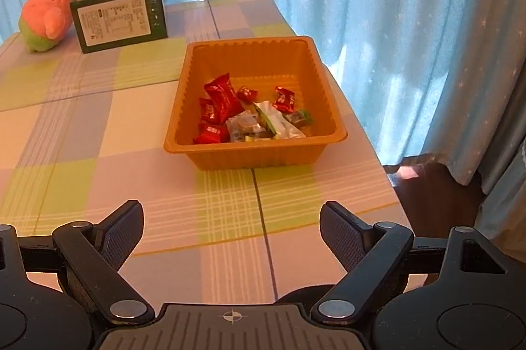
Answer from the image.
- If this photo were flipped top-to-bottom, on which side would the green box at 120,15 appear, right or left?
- left
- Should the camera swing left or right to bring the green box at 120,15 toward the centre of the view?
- left
